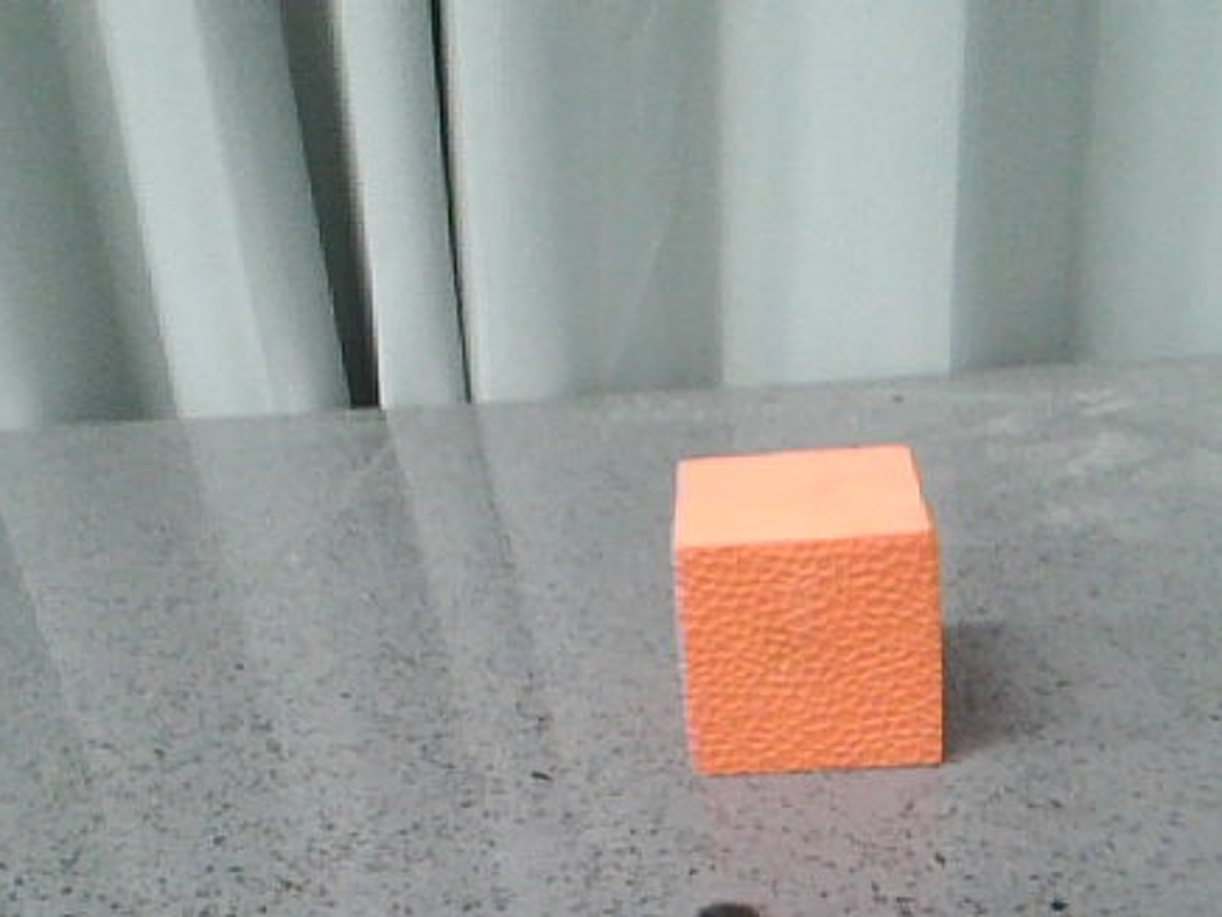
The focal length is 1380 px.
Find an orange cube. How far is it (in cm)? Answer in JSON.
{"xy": [808, 567], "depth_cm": 30.3}
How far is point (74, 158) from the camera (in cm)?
65.3
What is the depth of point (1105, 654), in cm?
36.9
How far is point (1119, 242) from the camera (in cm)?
62.3
